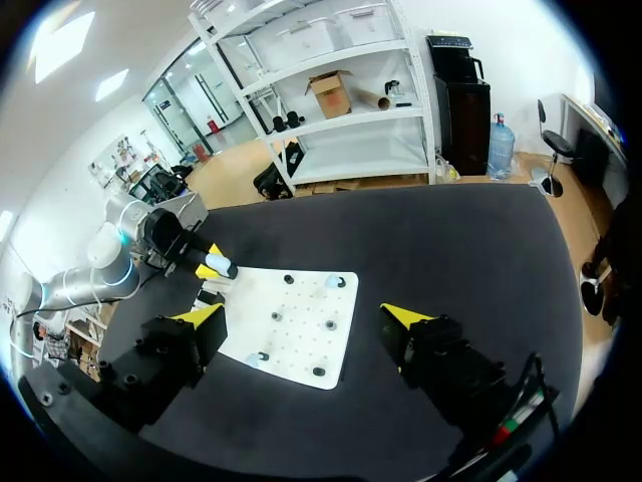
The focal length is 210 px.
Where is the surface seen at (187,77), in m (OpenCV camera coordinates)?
(-2.180, -2.807, 2.554)

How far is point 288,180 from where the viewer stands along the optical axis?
1700mm

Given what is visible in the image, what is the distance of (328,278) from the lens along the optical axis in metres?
0.30

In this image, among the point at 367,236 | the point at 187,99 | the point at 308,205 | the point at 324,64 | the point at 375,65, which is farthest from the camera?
the point at 187,99

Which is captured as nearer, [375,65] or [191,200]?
[191,200]

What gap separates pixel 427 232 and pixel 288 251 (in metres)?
0.23

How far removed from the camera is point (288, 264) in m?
0.35

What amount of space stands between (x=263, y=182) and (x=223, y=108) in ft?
7.97

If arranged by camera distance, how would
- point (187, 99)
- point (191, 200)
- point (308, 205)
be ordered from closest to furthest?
point (308, 205), point (191, 200), point (187, 99)

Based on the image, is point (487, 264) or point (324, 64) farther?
point (324, 64)

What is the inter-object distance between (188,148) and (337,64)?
3592 mm

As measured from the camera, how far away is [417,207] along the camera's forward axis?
320 mm

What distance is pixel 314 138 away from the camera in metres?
1.83

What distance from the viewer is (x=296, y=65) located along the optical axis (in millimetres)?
913

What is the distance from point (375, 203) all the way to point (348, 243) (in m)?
0.10

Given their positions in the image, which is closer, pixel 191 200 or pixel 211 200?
pixel 191 200

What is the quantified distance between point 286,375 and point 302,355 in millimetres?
34

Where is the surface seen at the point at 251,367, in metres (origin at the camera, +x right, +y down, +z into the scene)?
(-0.080, 0.185, 0.247)

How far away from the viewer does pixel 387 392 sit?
6.79 inches

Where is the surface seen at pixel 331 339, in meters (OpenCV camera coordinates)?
(0.028, 0.129, 0.236)

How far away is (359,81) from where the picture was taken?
1251 millimetres

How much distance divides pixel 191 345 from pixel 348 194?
381 millimetres

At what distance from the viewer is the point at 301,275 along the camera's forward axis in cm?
31.7
